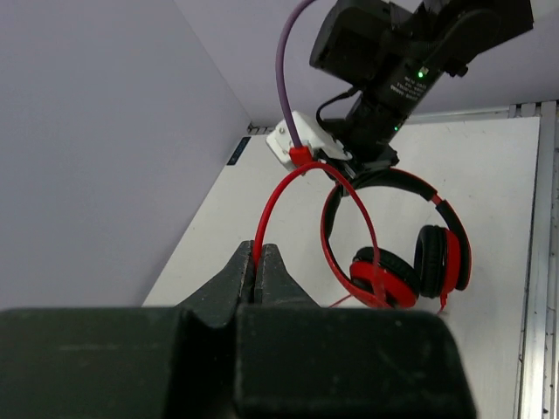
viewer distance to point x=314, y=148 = 0.33 m
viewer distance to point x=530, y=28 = 0.27 m
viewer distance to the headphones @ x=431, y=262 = 0.39 m
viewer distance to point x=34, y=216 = 0.60 m
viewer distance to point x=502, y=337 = 0.44 m
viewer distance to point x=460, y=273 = 0.40 m
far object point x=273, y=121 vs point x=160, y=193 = point x=273, y=121
